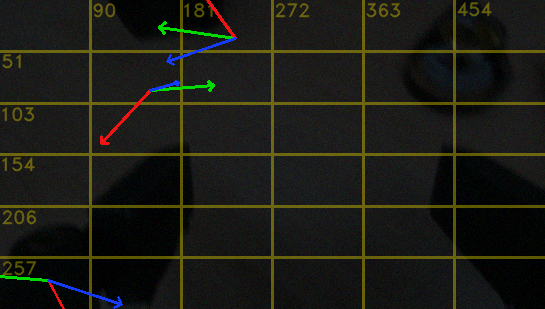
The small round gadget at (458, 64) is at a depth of 152 mm.
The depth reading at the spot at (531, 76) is 164 mm.
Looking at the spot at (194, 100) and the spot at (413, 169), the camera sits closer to the spot at (413, 169).
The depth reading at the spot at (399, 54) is 178 mm.
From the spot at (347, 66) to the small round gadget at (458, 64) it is 56 mm.
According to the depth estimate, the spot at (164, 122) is 159 mm from the camera.
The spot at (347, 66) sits 175 mm from the camera.
